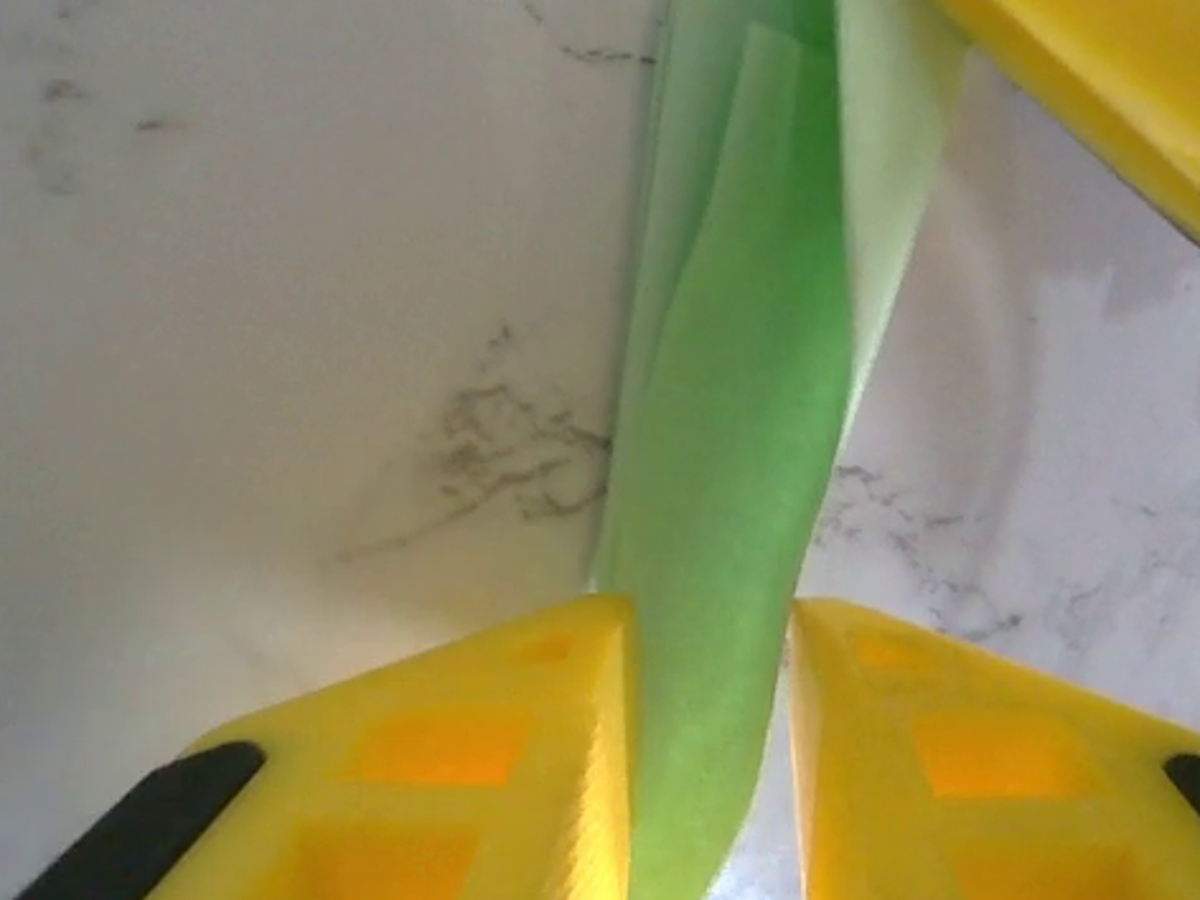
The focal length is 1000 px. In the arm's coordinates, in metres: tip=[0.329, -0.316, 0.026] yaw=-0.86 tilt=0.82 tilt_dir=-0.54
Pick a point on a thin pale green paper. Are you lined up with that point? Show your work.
Thin pale green paper: at (718, 458)
Spot straight below the gripper: (674, 624)
Gap right in the image ~ 0.006 m
Gap up in the image ~ 0.016 m
Image right, in the arm's axes = (cos(yaw), sin(yaw)) = (cos(-0.86), sin(-0.86)) = (0.652, -0.758)
Image up, in the arm's axes = (-sin(yaw), cos(yaw)) = (0.758, 0.652)
Move = gap right * image right + gap up * image up = 0.006 * (0.652, -0.758) + 0.016 * (0.758, 0.652) = (0.016, 0.006) m
New position = tip + move = (0.329, -0.316) + (0.016, 0.006) = (0.345, -0.310) m
Distance to move = sqrt(0.016**2 + 0.006**2) = 0.017 m
Lined up (within 0.02 m)? 0.017 < 0.02, so yes
